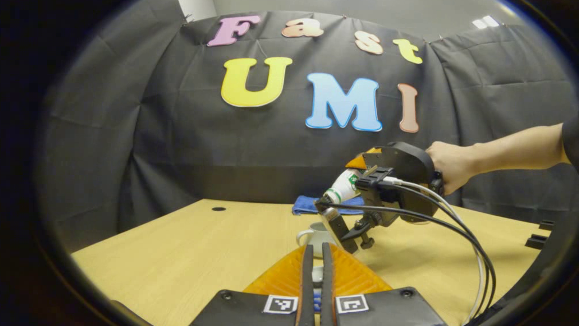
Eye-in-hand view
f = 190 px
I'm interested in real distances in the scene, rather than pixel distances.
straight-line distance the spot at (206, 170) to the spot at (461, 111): 1446 mm
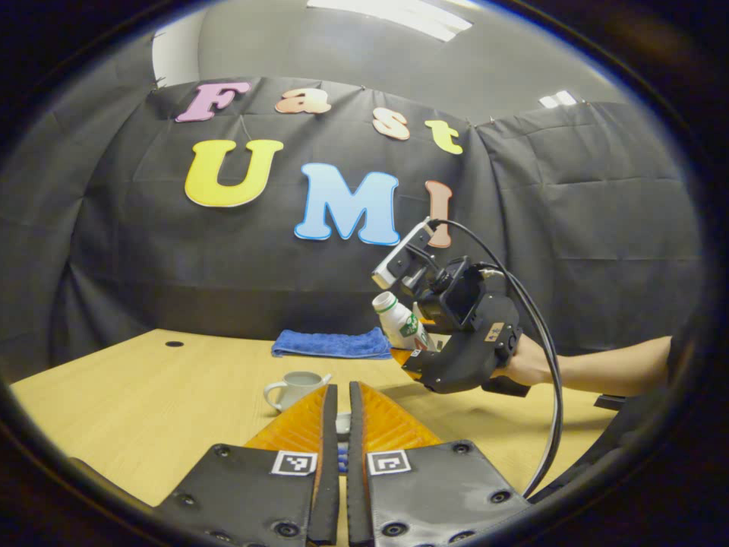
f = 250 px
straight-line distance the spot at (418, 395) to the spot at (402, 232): 648 mm
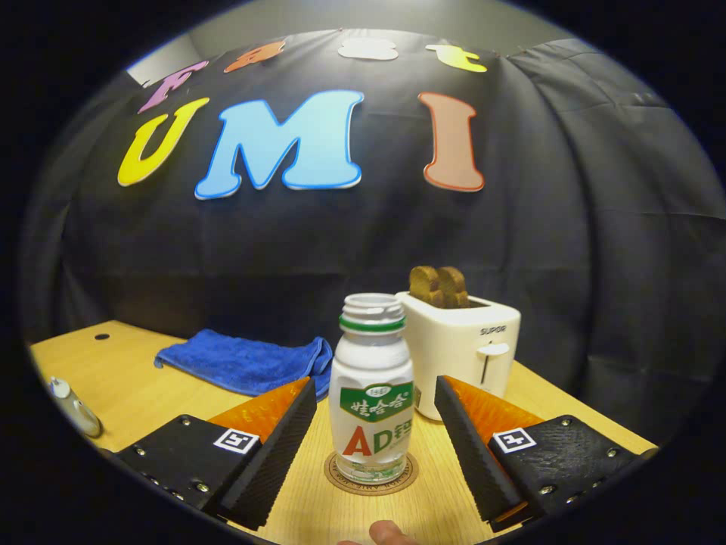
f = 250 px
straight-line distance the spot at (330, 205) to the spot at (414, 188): 161 mm
